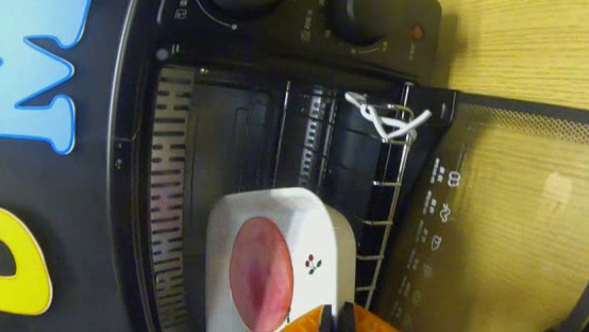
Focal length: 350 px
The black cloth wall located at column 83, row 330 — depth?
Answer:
about 626 mm
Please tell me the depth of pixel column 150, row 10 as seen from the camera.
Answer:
about 124 mm
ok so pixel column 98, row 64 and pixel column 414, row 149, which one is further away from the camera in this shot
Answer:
pixel column 98, row 64
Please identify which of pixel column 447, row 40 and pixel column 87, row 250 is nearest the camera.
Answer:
pixel column 447, row 40
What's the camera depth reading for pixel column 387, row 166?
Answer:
about 182 mm
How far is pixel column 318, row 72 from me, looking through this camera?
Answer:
about 168 mm
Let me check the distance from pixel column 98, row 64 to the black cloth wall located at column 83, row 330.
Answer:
about 668 mm
